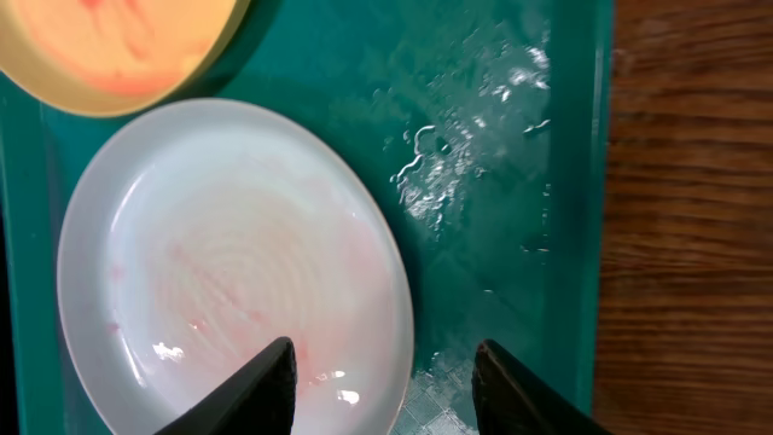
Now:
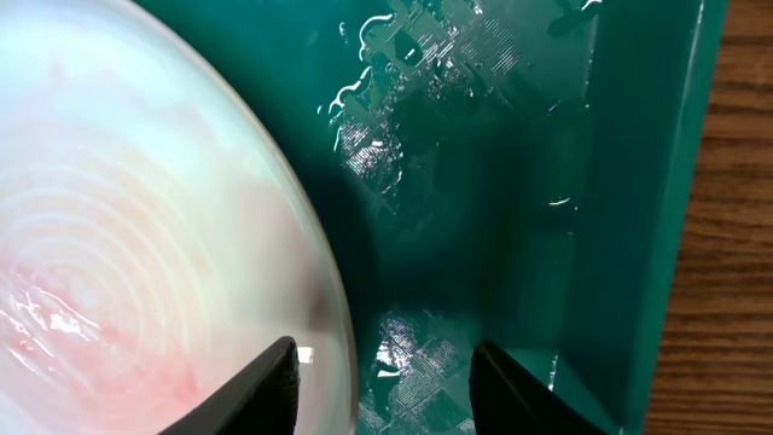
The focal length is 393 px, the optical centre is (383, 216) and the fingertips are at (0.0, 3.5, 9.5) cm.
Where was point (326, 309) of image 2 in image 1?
[394, 298]
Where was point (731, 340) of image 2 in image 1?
[657, 325]
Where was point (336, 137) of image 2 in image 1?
[401, 194]
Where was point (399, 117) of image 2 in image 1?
[439, 183]
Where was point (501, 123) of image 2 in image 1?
[499, 187]
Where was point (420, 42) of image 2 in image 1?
[450, 142]
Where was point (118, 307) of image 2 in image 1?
[263, 299]
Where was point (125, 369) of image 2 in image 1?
[261, 340]
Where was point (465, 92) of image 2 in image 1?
[477, 169]
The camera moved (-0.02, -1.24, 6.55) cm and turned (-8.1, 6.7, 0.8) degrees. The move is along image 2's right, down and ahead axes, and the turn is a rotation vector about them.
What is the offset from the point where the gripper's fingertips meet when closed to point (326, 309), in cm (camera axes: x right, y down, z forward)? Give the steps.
Same point in image 1: (394, 298)
Lens distortion: small
Without the rotation = (394, 298) rotated by (8.1, -6.7, -0.8) degrees = (349, 242)
Disparity in y = 242 − 309 = -67 px
Pixels from centre = 242 − 216 = 26 px
Depth = (focal length × move down − pixels from centre × move ahead) ÷ disparity = (393 × (-1.24) − 26 × 6.55) ÷ (-67) = (-487.32 − 170.3) ÷ (-67) = -657.62 ÷ (-67) = 9.8 cm
Right of the camera = (x − centre x) × depth ÷ focal length = (326 − 383) × 9.8 ÷ 393 = -1.4 cm
Down from the camera = (y − centre y) × depth ÷ focal length = (309 − 216) × 9.8 ÷ 393 = 2.3 cm
From the fingertips = (right, down, depth) − fingertips = (-1.4, 2.3, 9.8) − (0.0, 3.5, 9.5) = (-1.4, -1.2, 0.3) cm
Between the fingers? maybe
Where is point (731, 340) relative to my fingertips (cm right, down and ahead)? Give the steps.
Same point in image 1: (657, 325)
Lens distortion: small
Without the rotation = (657, 325) rotated by (8.1, -6.7, -0.8) degrees = (589, 259)
Disparity in x = 589 − 731 = -142 px
Pixels from centre = 589 − 383 = 206 px
Depth = (focal length × move right − pixels from centre × move ahead) ÷ disparity = (393 × (-0.02) − 206 × 6.55) ÷ (-142) = (-7.86 − 1349.3) ÷ (-142) = -1357.16 ÷ (-142) = 9.6 cm
Right of the camera = (x − centre x) × depth ÷ focal length = (731 − 383) × 9.6 ÷ 393 = 8.5 cm
Down from the camera = (y − centre y) × depth ÷ focal length = (340 − 216) × 9.6 ÷ 393 = 3.0 cm
From the fingertips = (right, down, depth) − fingertips = (8.5, 3.0, 9.6) − (0.0, 3.5, 9.5) = (8.5, -0.5, 0.1) cm
Between the fingers? no
